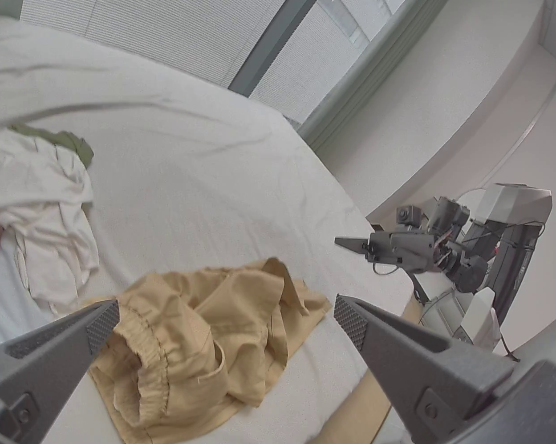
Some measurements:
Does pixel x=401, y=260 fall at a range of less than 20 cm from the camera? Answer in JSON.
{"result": false}
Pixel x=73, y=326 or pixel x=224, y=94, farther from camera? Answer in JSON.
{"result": "pixel x=224, y=94"}
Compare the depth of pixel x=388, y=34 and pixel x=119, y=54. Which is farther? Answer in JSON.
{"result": "pixel x=388, y=34"}
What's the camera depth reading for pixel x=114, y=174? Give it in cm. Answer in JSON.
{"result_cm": 36.0}
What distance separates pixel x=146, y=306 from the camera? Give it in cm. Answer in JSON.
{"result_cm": 20.0}
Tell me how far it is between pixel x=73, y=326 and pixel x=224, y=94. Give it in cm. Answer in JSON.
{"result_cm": 128.7}
